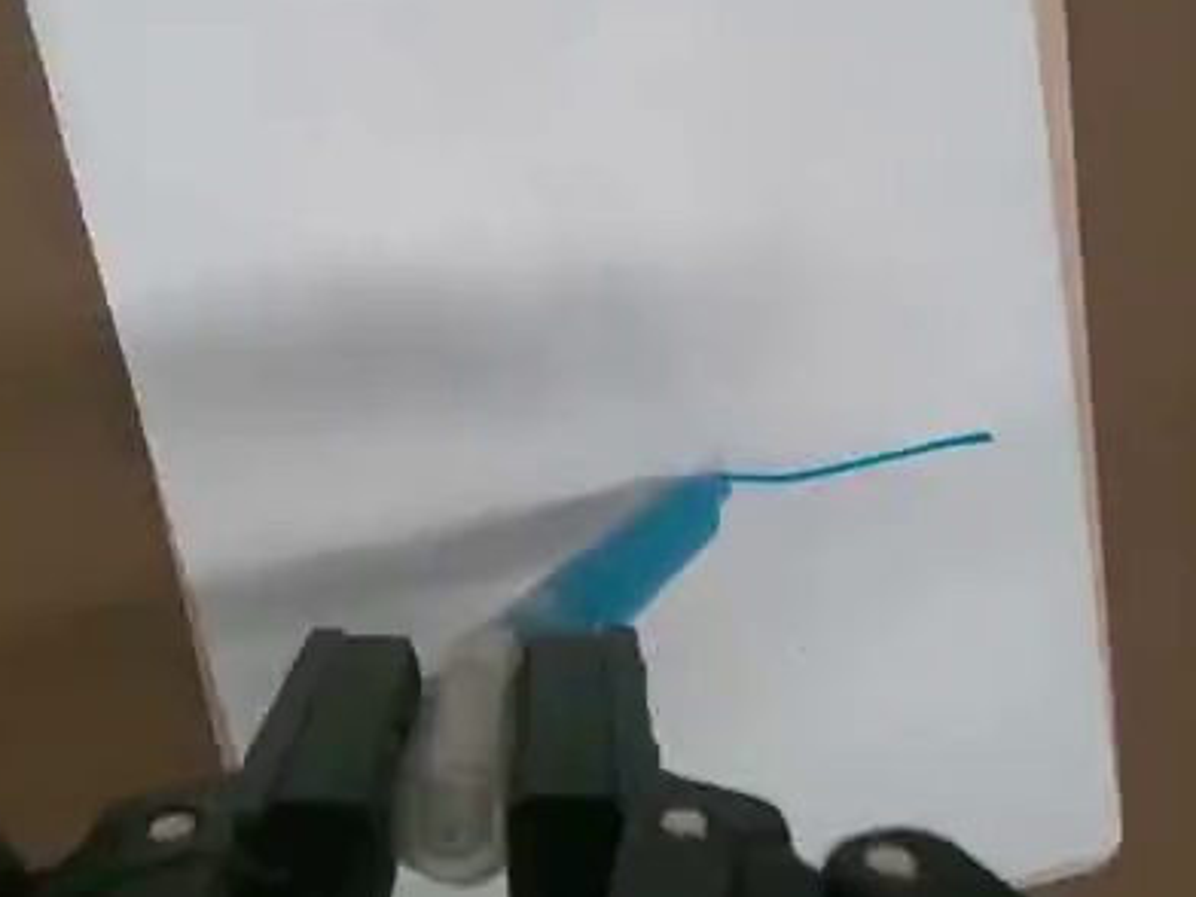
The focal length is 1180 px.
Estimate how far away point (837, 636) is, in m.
0.29
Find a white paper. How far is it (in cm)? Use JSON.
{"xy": [569, 184], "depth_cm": 26.1}
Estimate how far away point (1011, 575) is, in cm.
29.5
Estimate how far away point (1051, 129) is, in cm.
27.7
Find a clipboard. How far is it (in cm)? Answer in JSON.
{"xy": [1048, 1], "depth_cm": 27.2}
